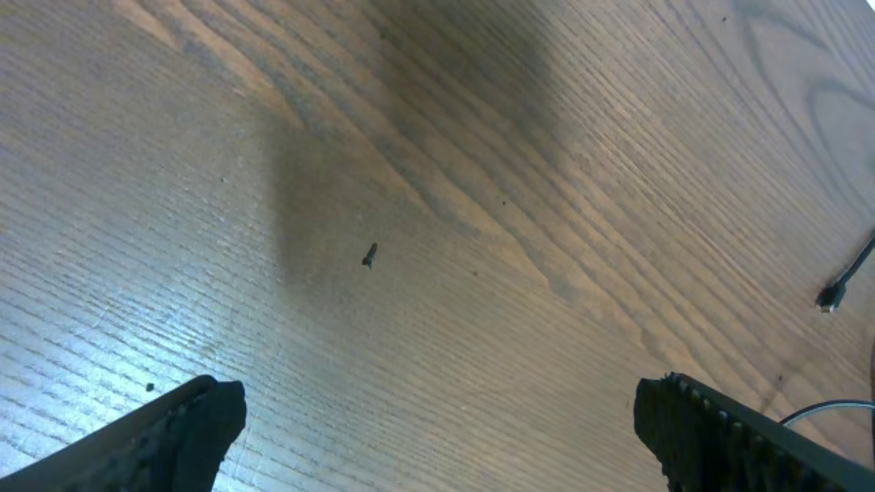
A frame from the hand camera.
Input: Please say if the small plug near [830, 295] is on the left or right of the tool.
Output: right
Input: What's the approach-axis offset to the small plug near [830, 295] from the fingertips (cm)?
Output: around 23.0 cm
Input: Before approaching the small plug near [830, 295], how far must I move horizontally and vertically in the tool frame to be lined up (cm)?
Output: 31.4 cm right; 11.9 cm down
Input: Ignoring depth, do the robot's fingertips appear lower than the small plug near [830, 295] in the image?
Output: yes
